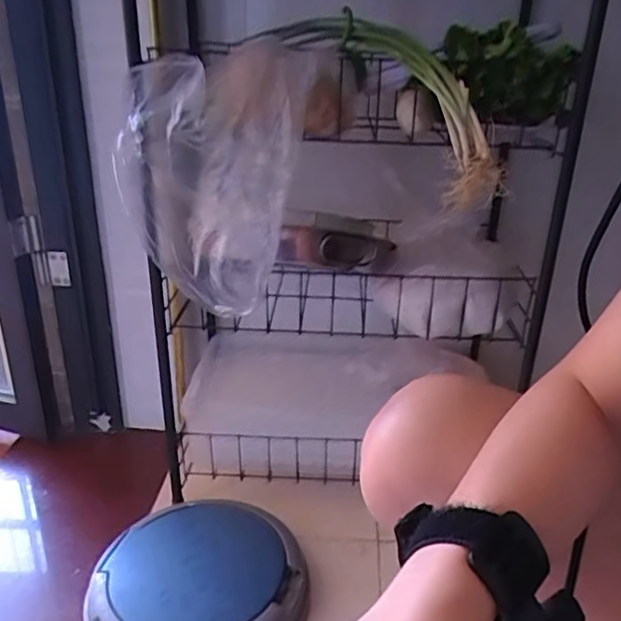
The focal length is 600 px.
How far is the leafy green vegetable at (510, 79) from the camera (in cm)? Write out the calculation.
Edges: (442, 59), (579, 59)
Physical span ≈ 14.3 cm
Apparent span = 579 - 442 = 137 px
Depth = focal length · physical span / apparent span = 600 · 14.3 / 137 = 62.6 cm
